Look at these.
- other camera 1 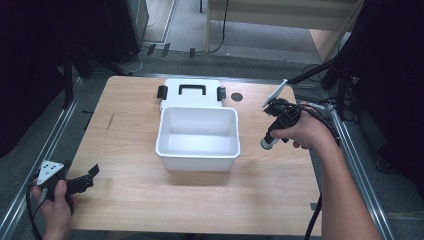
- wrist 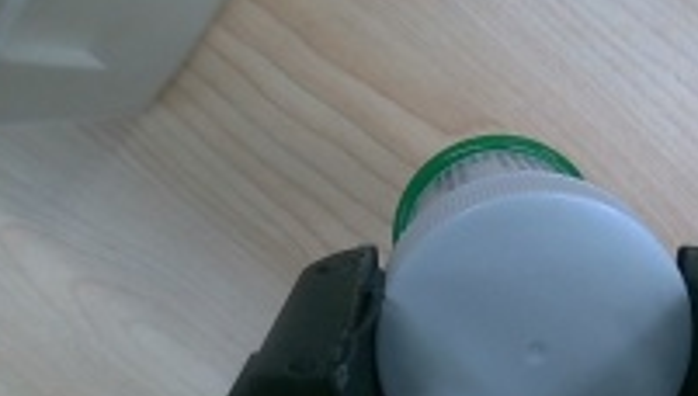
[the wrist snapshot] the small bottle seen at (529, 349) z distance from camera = 85 millimeters
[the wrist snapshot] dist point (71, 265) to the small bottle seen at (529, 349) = 212 millimeters
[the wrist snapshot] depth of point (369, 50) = 239 millimeters
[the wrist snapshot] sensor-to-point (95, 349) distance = 267 millimeters
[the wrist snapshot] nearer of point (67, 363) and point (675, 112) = point (675, 112)
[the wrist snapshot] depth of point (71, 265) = 265 millimeters
